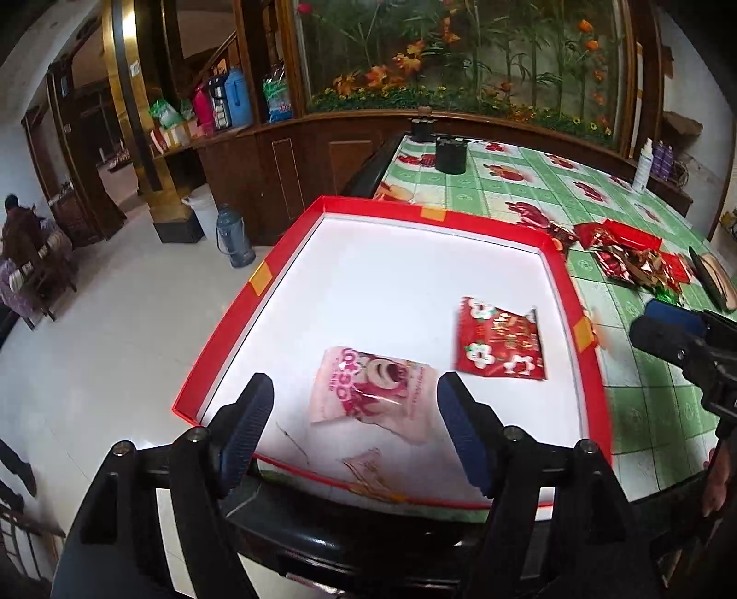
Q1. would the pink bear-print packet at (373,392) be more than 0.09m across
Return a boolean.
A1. False

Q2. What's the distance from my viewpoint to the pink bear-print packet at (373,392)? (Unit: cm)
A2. Approx. 14.4cm

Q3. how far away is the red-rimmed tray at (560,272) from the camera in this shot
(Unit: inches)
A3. Approx. 8.6in

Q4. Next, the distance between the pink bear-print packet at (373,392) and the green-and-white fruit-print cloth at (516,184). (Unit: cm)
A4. Approx. 45.7cm

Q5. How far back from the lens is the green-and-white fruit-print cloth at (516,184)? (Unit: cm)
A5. Approx. 40.9cm

